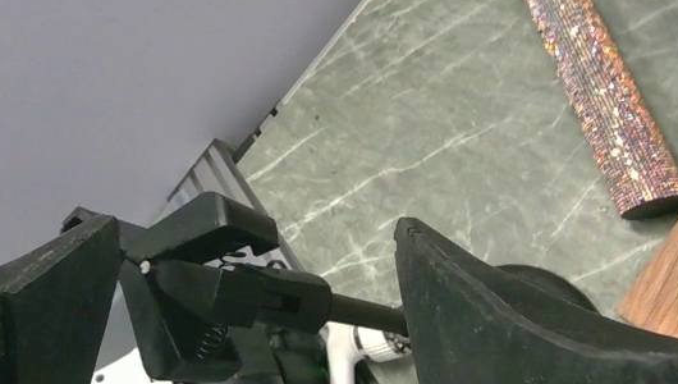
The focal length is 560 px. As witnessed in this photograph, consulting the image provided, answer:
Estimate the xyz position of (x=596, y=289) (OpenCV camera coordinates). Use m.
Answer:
(0.160, 0.061, 0.371)

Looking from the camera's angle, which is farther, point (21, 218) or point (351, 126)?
point (21, 218)

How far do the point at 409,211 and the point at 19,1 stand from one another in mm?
366

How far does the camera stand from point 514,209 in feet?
1.359

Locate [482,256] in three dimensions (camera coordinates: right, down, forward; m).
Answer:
(0.102, 0.046, 0.418)

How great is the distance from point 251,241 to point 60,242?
0.178 ft

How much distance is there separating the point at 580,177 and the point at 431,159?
0.369ft

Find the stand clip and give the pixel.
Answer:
(216, 287)

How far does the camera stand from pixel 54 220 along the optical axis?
584mm

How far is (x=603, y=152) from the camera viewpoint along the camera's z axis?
1.175 feet

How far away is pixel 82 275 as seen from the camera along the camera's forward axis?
0.117 metres

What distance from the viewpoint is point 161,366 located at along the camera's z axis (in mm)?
149

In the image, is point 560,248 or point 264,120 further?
point 264,120

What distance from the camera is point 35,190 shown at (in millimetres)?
547

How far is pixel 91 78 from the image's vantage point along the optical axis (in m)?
0.501

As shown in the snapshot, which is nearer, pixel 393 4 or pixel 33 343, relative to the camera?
pixel 33 343

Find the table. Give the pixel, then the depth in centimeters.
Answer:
(439, 109), 47.4 centimeters

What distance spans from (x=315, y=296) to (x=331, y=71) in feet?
1.297

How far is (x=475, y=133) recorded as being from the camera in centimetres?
44.8
